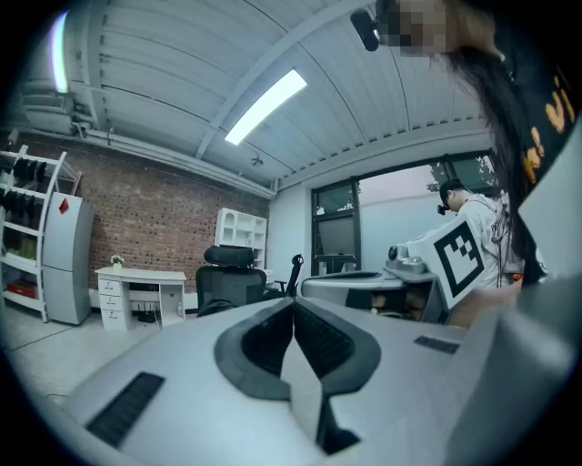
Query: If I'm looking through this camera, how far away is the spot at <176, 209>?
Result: Roughly 1.91 m
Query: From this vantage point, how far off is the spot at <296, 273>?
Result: Roughly 2.10 m
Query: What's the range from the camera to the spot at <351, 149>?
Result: Roughly 2.04 m
